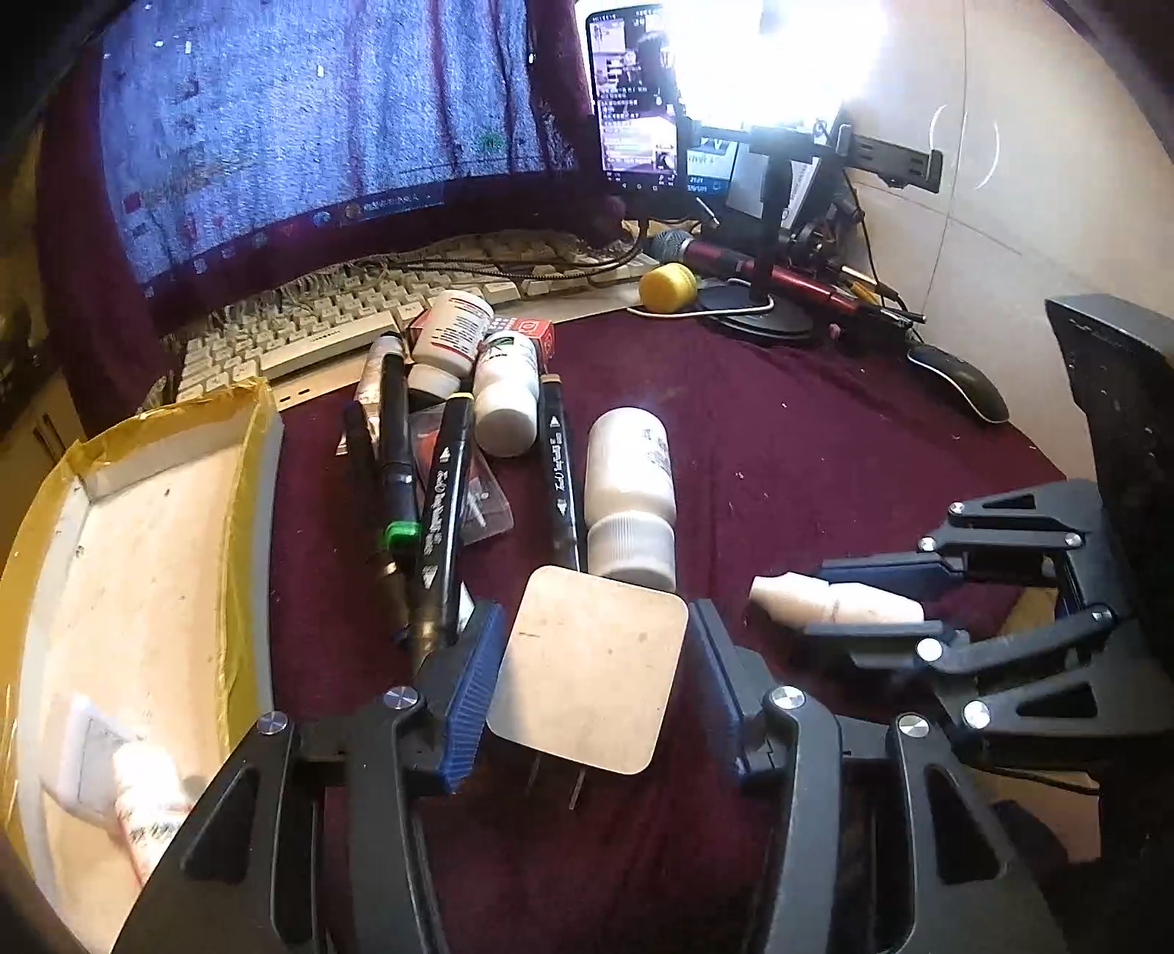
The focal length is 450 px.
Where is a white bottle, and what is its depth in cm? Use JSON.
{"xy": [629, 501], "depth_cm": 15.8}
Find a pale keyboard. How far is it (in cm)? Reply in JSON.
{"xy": [336, 310], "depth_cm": 28.6}
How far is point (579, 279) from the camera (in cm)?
33.9
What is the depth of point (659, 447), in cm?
18.0
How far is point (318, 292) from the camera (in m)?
0.293
